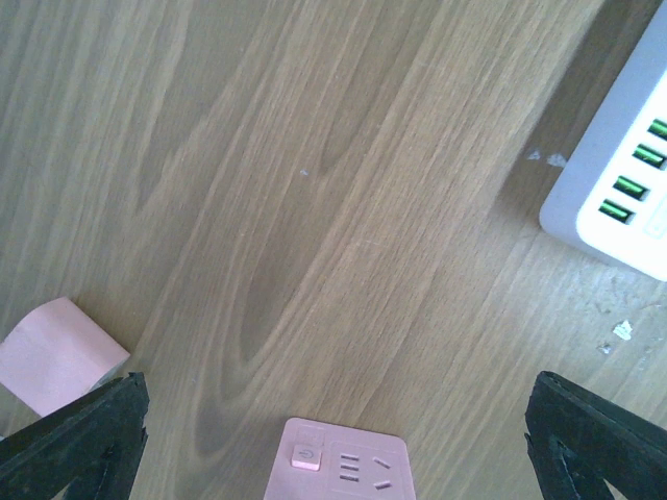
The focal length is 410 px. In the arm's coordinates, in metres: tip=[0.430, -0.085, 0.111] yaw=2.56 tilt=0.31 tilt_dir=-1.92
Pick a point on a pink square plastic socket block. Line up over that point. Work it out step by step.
Pink square plastic socket block: pixel (325, 460)
Where the gripper would land: (349, 296)
Error right in the picture ≈ -0.011 m
Error up in the picture ≈ -0.066 m
Picture right, in the arm's axes = (cos(yaw), sin(yaw)) = (cos(2.56), sin(2.56)) = (-0.836, 0.549)
Picture up, in the arm's axes = (-sin(yaw), cos(yaw)) = (-0.549, -0.836)
Move = error right × picture right + error up × picture up = -0.011 × (-0.836, 0.549) + (-0.066) × (-0.549, -0.836) = (0.045, 0.049) m
Target = tip + move = (0.430, -0.085) + (0.045, 0.049) = (0.475, -0.036) m
Distance to move = √(0.045² + 0.049²) = 0.067 m
Lined up before moving (within 0.02 m)? 0.067 ≥ 0.02, so no
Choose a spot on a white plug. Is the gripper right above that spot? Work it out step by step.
White plug: pixel (606, 205)
Where the gripper would land: (349, 296)
Error right in the picture ≈ 0.095 m
Error up in the picture ≈ 0.041 m
Picture right, in the arm's axes = (cos(yaw), sin(yaw)) = (cos(2.56), sin(2.56)) = (-0.836, 0.549)
Picture up, in the arm's axes = (-sin(yaw), cos(yaw)) = (-0.549, -0.836)
Move = error right × picture right + error up × picture up = 0.095 × (-0.836, 0.549) + 0.041 × (-0.549, -0.836) = (-0.102, 0.018) m
Target = tip + move = (0.430, -0.085) + (-0.102, 0.018) = (0.328, -0.067) m
Distance to move = √((-0.102)² + 0.018²) = 0.104 m
Lined up (within 0.02 m)? 0.104 ≥ 0.02, so no
